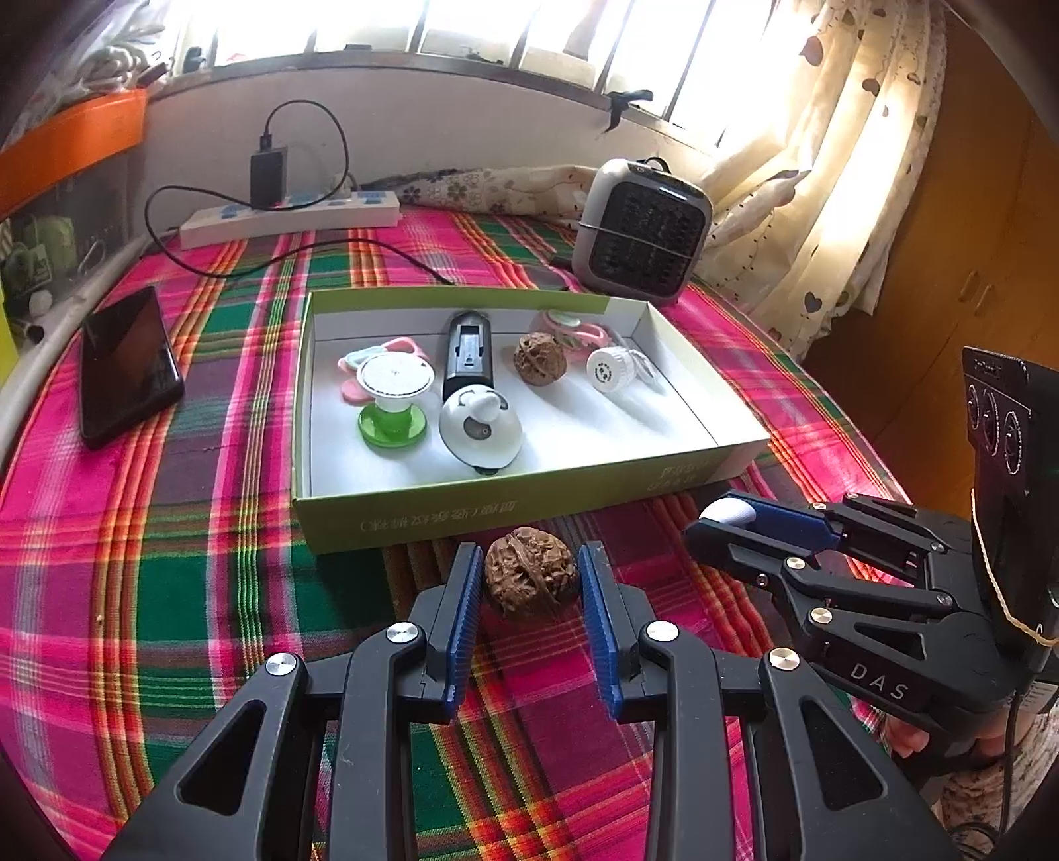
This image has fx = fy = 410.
### Is it wrong to say the green-based white knob isn't to the left of the white cylinder at (609, 369)?
Yes

### If a lamp at the camera lit two equally pale objects, which would get more light, the white cylinder at (609, 369) or the green-based white knob?
The green-based white knob

### In a depth visualization where nearer surfaces are drawn brighter, which would appear brighter, the green-based white knob or the white cylinder at (609, 369)?
The green-based white knob

### Tapping the green-based white knob on its left side as the camera sees it: will that move the green-based white knob away from the white cylinder at (609, 369)?
No

### Adding atmospheric haze in post, where far objects fade toward gray, which of the white panda-like dome or the brown walnut would fade more toward gray?
The white panda-like dome

